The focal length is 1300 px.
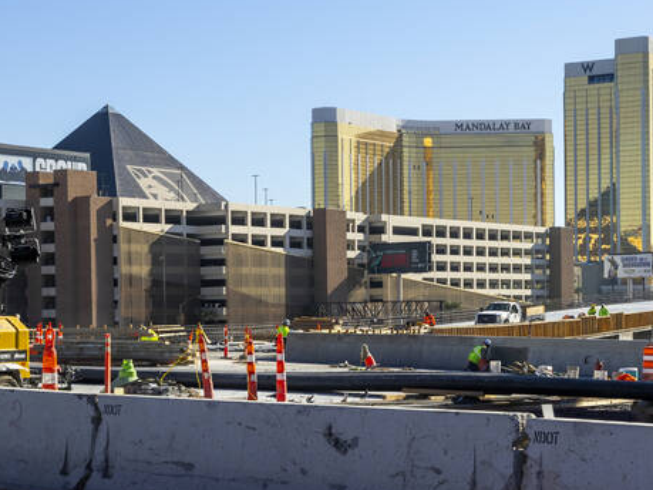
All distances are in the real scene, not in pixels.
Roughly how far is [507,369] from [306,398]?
9314 millimetres

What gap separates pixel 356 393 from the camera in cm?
2625

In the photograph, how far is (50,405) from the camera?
12.9 metres

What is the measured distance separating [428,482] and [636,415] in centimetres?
1061

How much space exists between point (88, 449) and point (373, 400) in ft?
40.1

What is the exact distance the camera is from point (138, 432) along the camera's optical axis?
12224 millimetres

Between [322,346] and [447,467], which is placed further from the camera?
[322,346]

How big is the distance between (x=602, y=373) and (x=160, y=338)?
2228 centimetres

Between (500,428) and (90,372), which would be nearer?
(500,428)

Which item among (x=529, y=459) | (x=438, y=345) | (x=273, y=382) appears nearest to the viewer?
(x=529, y=459)

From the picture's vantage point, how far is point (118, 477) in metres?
12.2

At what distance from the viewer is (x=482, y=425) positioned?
10.3 m

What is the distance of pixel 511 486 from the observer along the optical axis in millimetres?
10113

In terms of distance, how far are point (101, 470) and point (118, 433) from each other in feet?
1.26

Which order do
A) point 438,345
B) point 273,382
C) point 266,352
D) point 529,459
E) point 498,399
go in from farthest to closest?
point 266,352 > point 438,345 > point 273,382 > point 498,399 > point 529,459

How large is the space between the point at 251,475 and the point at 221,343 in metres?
40.8

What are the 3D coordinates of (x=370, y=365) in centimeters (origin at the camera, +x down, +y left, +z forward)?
(339, -126, 3694)

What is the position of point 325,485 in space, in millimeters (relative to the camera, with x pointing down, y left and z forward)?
(2011, 4, 11057)

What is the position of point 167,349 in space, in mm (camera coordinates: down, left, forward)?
(3094, 4703, 39288)

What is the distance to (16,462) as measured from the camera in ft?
42.7

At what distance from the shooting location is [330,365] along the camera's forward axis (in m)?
39.6

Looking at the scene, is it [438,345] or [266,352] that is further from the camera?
[266,352]

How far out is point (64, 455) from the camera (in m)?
12.7
